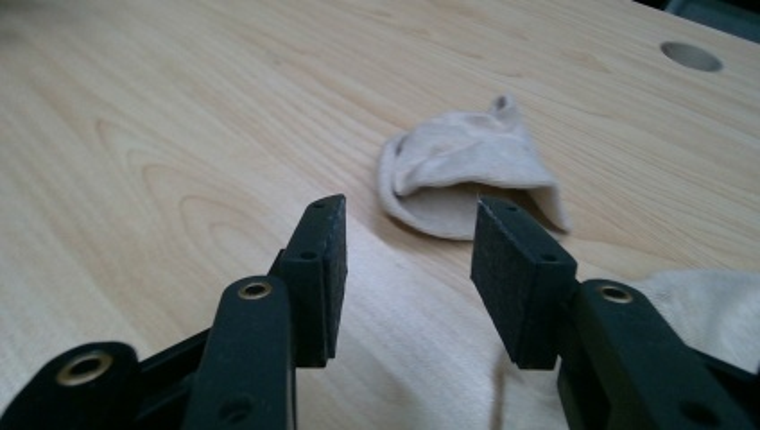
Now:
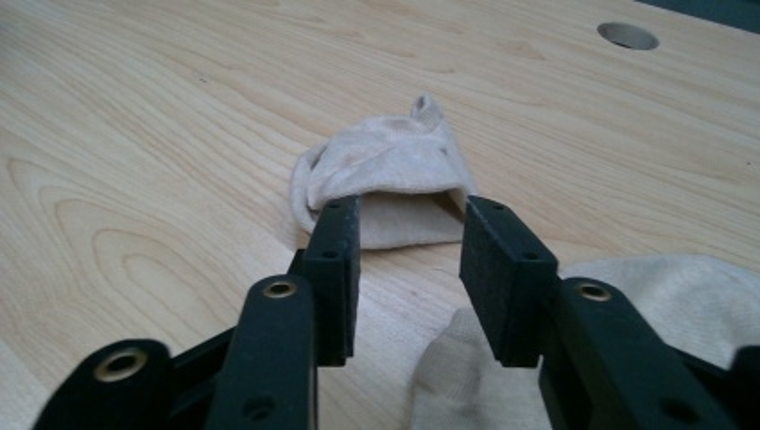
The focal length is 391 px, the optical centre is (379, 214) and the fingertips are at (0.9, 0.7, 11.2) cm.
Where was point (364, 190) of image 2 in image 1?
[458, 180]
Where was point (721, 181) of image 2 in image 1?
out of view
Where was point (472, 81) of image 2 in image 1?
[539, 87]
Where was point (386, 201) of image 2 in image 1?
[468, 194]
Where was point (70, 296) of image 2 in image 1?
[163, 257]
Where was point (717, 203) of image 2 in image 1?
out of view
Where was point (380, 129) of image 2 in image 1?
[461, 124]
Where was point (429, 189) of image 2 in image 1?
[522, 184]
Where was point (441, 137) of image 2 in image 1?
[521, 137]
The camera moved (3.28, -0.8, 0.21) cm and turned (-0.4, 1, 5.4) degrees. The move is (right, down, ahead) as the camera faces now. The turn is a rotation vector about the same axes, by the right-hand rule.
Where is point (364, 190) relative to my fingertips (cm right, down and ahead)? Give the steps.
Match in image 1: (458, 180)
Lens distortion: small
With the camera's turn undone = (458, 180) rotated by (0.4, -1, -5.4) degrees = (447, 170)
Disparity in x = 447 − 364 = 83 px
Pixels from centre = 447 − 379 = 68 px
Depth = (focal length × move right − pixels from centre × move ahead) / disparity = (391 × 3.28 − 68 × 0.21) / 83 = (1282.48 − 14.28) / 83 = 1268.2 / 83 = 15.3 cm
Right of the camera = (x − centre x) × depth / focal length = (364 − 379) × 15.3 / 391 = -0.6 cm
Down from the camera = (y − centre y) × depth / focal length = (190 − 214) × 15.3 / 391 = -0.9 cm
Offset = (right, down, depth) − fingertips = (-0.6, -0.9, 15.3) − (0.9, 0.7, 11.2) = (-1.5, -1.6, 4.1) cm
Between the fingers? no
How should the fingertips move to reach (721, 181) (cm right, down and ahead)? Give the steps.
Match in image 1: out of view, so can't triangulate
Depth ≈ 21.6 cm
Right of the camera ≈ 19.1 cm
Down from the camera ≈ -1.8 cm
Offset = (right, down, depth) − fingertips = (19.1, -1.8, 21.6) − (0.9, 0.7, 11.2) = (18.2, -2.5, 10.4) cm
Between the fingers? no
